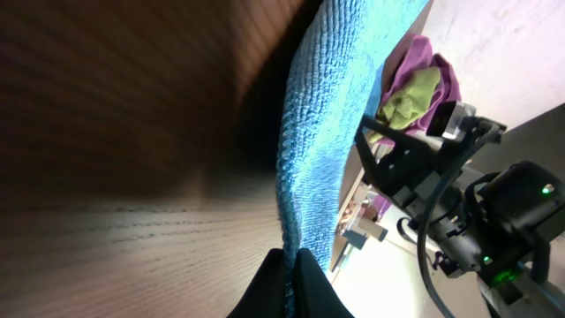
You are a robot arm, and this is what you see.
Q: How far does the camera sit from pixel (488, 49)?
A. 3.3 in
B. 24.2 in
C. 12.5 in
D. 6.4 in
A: B. 24.2 in
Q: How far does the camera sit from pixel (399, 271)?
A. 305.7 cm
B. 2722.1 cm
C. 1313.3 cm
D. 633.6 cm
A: A. 305.7 cm
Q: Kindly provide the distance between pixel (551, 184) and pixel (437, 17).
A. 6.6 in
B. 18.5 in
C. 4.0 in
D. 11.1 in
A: B. 18.5 in
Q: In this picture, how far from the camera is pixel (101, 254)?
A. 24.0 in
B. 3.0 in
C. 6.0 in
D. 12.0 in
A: B. 3.0 in
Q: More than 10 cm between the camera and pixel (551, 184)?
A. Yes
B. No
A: A. Yes
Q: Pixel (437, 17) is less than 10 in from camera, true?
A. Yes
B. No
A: B. No
